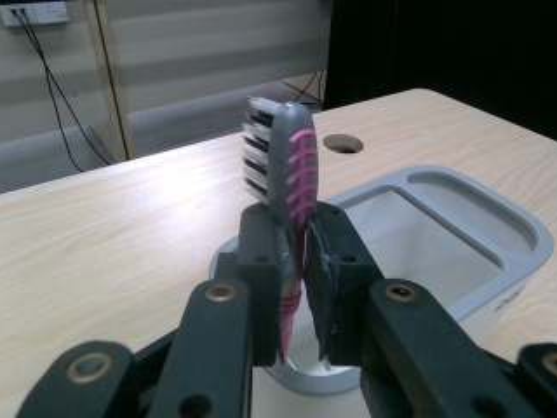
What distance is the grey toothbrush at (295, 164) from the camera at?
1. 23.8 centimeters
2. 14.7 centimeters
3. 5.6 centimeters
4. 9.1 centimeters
4

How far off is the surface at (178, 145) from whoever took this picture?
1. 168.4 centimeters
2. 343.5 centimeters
1

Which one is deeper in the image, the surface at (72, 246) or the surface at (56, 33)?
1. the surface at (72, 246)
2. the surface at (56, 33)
2

